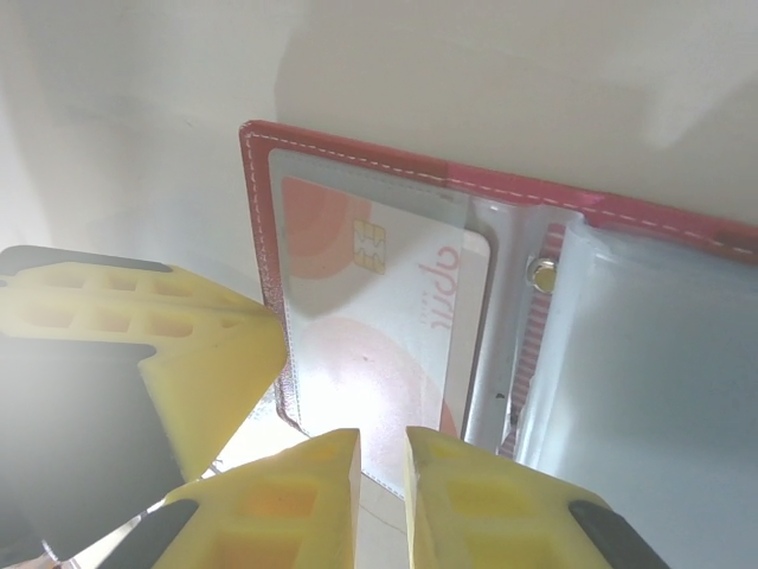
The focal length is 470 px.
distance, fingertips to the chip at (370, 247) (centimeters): 4.2
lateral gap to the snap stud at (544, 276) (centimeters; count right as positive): 2.7
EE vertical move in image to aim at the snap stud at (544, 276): up
